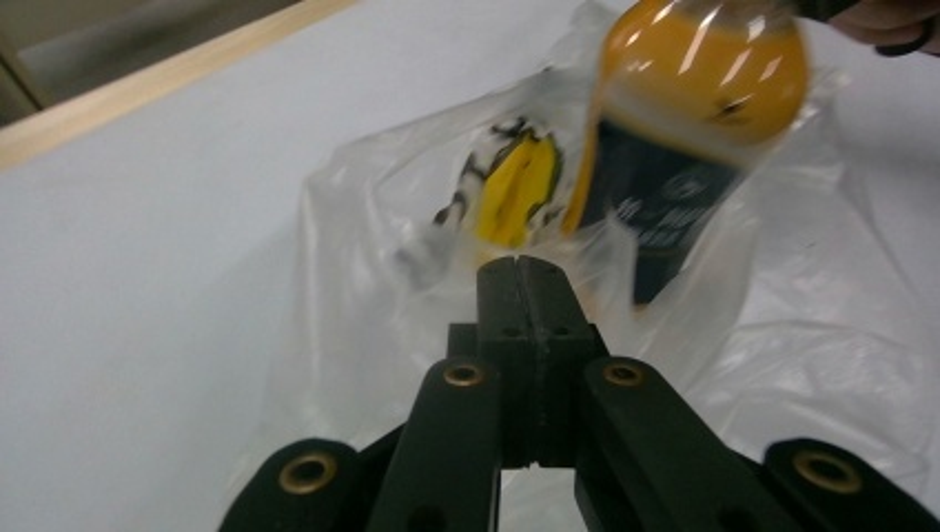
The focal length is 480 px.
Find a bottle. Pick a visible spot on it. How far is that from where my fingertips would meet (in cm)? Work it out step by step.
Where the fingertips would meet: at (511, 298), depth ≈ 11.4 cm
Bottle: at (699, 89), depth ≈ 12.4 cm
Ahead = object depth - fingertip depth = 12.4 - 11.4 = 1.0 cm
Right of the fingertips ≈ 5.0 cm
Down from the fingertips ≈ -5.3 cm
Straight-line distance = √(ahead² + right² + down²) = √(1.0² + 5.0² + (-5.3)²) = 7.4 cm
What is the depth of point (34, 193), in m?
0.26
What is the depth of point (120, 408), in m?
0.19
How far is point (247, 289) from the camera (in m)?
0.23
